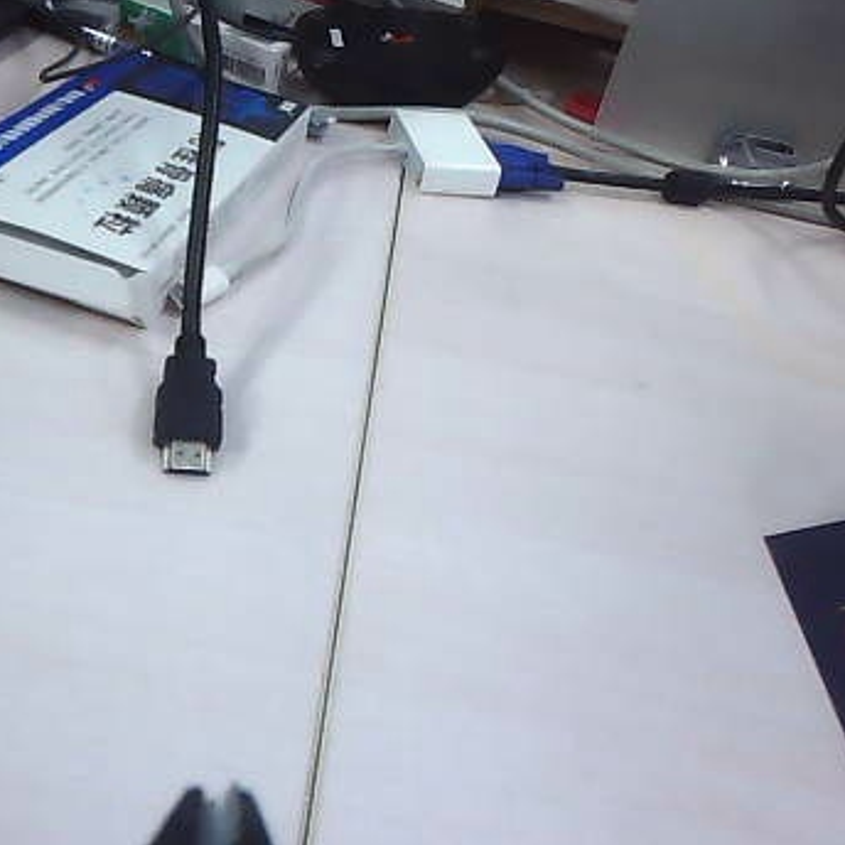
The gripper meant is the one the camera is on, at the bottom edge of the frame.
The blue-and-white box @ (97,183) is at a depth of 17 in.
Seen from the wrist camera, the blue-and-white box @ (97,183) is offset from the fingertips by 3 in left.
